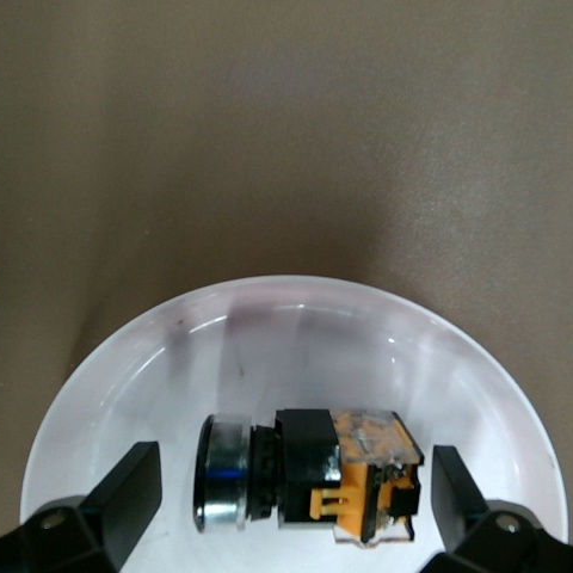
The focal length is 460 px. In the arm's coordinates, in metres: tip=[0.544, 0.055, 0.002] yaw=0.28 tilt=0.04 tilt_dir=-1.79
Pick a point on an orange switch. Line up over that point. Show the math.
Orange switch: at (346, 479)
Spot straight below the gripper: (300, 456)
Offset right in the image ≈ 0.016 m
Offset up in the image ≈ 0.008 m, ignoring height (the point only appears below the landing spot because of the viewpoint)
Image right, in the arm's axes = (cos(yaw), sin(yaw)) = (cos(0.28), sin(0.28)) = (0.961, 0.276)
Image up, in the arm's axes = (-sin(yaw), cos(yaw)) = (-0.276, 0.961)
Move = offset right × image right + offset up × image up = 0.016 × (0.961, 0.276) + 0.008 × (-0.276, 0.961) = (0.013, 0.012) m
New position = tip + move = (0.544, 0.055) + (0.013, 0.012) = (0.557, 0.067) m
Distance to move = √(0.013² + 0.012²) = 0.018 m
Already lined up (within 0.02 m)? 0.018 < 0.02, so yes
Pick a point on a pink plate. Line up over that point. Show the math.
Pink plate: at (305, 316)
Spot straight below the gripper: (300, 456)
Offset right in the image ≈ 0.003 m
Offset up in the image ≈ 0.050 m
Image right, in the arm's axes = (cos(yaw), sin(yaw)) = (cos(0.28), sin(0.28)) = (0.961, 0.276)
Image up, in the arm's axes = (-sin(yaw), cos(yaw)) = (-0.276, 0.961)
Move = offset right × image right + offset up × image up = 0.003 × (0.961, 0.276) + 0.050 × (-0.276, 0.961) = (-0.011, 0.049) m
New position = tip + move = (0.544, 0.055) + (-0.011, 0.049) = (0.533, 0.104) m
Distance to move = √((-0.011)² + 0.049²) = 0.050 m
Already lined up (within 0.02 m)? 0.050 ≥ 0.02, so no
